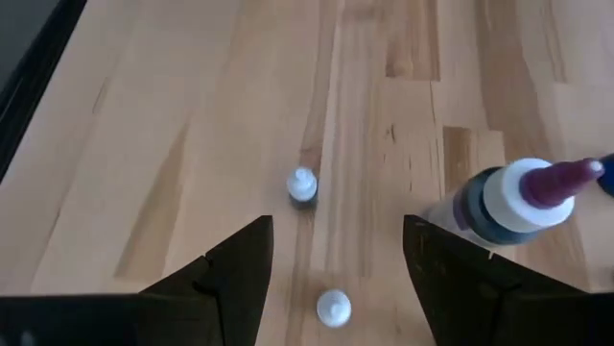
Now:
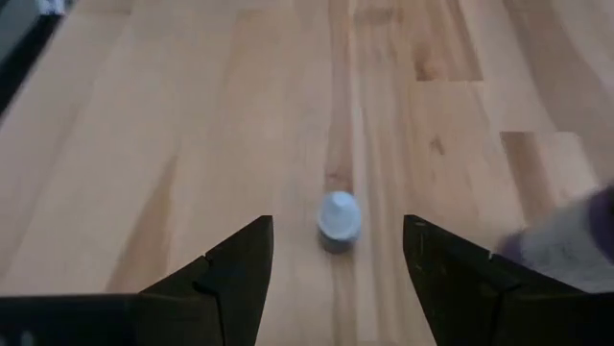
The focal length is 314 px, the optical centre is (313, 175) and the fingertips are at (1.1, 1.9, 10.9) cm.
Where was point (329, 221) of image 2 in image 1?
[295, 188]
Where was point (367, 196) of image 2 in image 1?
[331, 169]
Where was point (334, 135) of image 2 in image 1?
[311, 119]
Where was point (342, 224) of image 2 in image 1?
[305, 189]
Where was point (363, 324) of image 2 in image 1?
[315, 256]
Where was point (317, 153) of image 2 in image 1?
[296, 132]
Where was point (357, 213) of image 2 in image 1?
[319, 181]
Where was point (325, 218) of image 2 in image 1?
[293, 185]
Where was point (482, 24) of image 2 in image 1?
[450, 28]
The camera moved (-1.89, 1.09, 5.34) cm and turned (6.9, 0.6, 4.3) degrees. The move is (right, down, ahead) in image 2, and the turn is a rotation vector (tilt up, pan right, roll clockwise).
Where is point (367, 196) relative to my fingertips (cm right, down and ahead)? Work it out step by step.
Same point in image 1: (331, 169)
Lens distortion: small
With the camera's turn undone = (331, 169) rotated by (-6.9, -0.6, -4.3) degrees = (329, 206)
Disparity in x = 329 - 367 = -38 px
Pixels from centre = 329 - 313 = 16 px
Depth = (focal length * move right - pixels from centre * move ahead) / disparity = (314 * (-1.89) - 16 * 5.34) / (-38) = (-593.46 - 85.44) / (-38) = -678.9 / (-38) = 17.9 cm
Right of the camera = (x - centre x) * depth / focal length = (367 - 313) * 17.9 / 314 = 3.1 cm
Down from the camera = (y - centre y) * depth / focal length = (196 - 175) * 17.9 / 314 = 1.2 cm
Offset = (right, down, depth) - fingertips = (3.1, 1.2, 17.9) - (1.1, 1.9, 10.9) = (2.0, -0.7, 7.0) cm
Between the fingers? no
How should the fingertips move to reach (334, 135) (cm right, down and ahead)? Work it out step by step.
Same point in image 1: (311, 119)
Lens distortion: small
With the camera's turn undone = (311, 119) rotated by (-6.9, -0.6, -4.3) degrees = (305, 158)
Disparity in x = 305 - 334 = -29 px
Pixels from centre = 305 - 313 = -8 px
Depth = (focal length * move right - pixels from centre * move ahead) / disparity = (314 * (-1.89) - (-8) * 5.34) / (-29) = (-593.46 - (-42.72)) / (-29) = -550.74 / (-29) = 19.0 cm
Right of the camera = (x - centre x) * depth / focal length = (334 - 313) * 19.0 / 314 = 1.3 cm
Down from the camera = (y - centre y) * depth / focal length = (135 - 175) * 19.0 / 314 = -2.4 cm
Offset = (right, down, depth) - fingertips = (1.3, -2.4, 19.0) - (1.1, 1.9, 10.9) = (0.2, -4.3, 8.1) cm
Between the fingers? no
